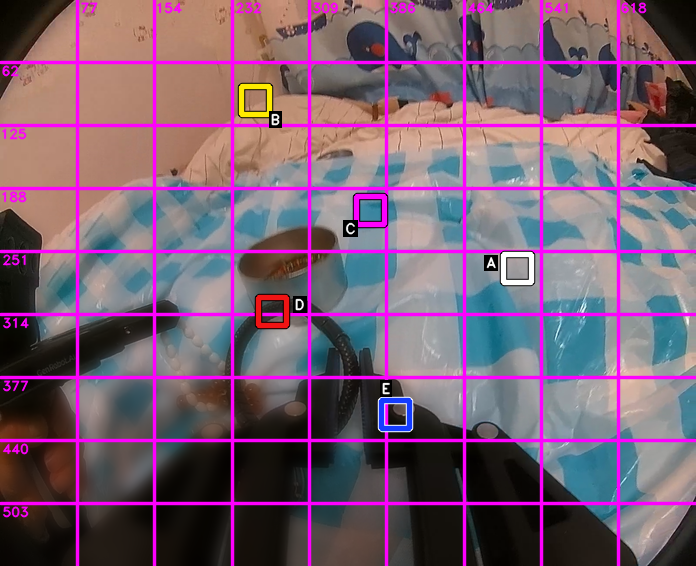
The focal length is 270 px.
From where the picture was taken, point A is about 16.8 cm away.
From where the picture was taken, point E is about 7.6 cm away.
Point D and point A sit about 17.0 cm from each other.
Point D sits 14.3 cm from the camera.
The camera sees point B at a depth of 93.3 cm.
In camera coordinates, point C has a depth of 35.4 cm.
